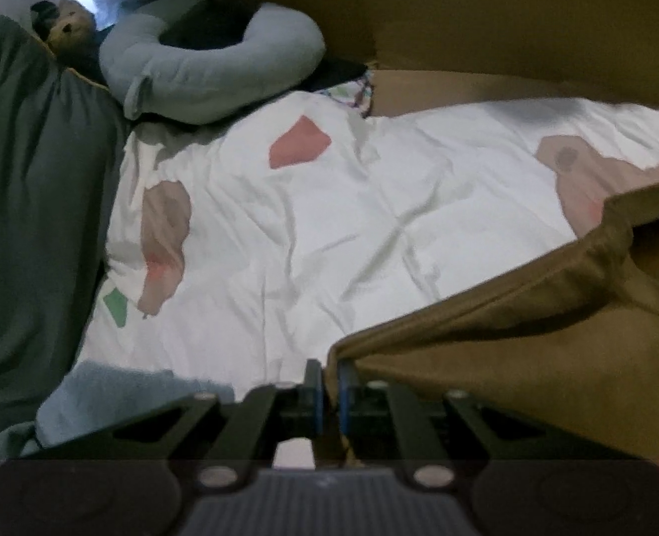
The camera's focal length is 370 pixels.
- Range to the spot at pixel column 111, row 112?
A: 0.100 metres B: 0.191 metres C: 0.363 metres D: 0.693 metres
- C
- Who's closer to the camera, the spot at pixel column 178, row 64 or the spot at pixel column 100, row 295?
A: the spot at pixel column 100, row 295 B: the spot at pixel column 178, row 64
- B
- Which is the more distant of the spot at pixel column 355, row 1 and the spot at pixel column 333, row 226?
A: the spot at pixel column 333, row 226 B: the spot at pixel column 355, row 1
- B
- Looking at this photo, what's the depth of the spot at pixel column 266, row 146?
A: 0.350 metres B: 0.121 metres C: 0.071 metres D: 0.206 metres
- A
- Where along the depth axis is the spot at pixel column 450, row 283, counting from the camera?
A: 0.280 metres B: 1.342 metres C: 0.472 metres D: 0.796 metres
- A
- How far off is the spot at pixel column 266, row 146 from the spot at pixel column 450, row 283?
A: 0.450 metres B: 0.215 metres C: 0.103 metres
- B
